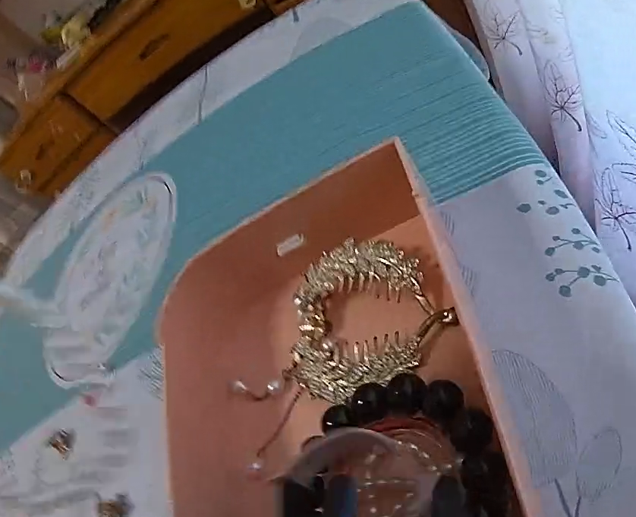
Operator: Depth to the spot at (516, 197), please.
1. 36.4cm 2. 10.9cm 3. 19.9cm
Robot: 3. 19.9cm
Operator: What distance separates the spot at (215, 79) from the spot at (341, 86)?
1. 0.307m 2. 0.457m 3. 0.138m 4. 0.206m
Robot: 4. 0.206m
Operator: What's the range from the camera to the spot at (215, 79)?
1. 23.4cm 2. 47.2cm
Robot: 2. 47.2cm
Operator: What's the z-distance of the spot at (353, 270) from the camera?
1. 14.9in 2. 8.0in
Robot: 2. 8.0in
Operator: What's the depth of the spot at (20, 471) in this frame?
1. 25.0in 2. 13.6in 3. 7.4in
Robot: 2. 13.6in
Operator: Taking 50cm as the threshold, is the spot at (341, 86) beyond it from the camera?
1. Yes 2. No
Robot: 2. No
